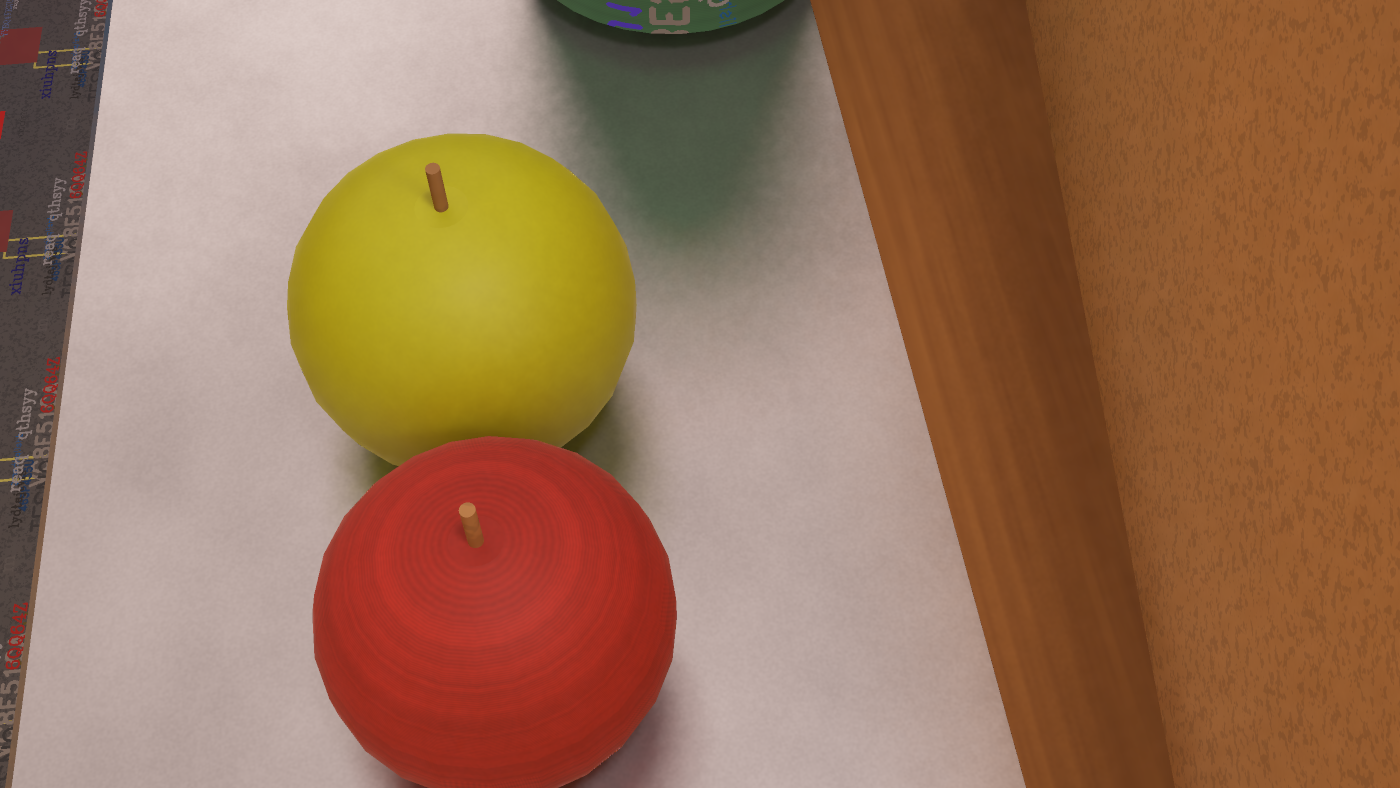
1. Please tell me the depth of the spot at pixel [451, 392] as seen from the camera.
It's 0.273 meters away.
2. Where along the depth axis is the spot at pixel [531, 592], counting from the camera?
Somewhere near 0.243 meters.
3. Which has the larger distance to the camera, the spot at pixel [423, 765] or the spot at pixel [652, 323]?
That's the spot at pixel [652, 323].
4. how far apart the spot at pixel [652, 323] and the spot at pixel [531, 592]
I'd say 0.103 meters.
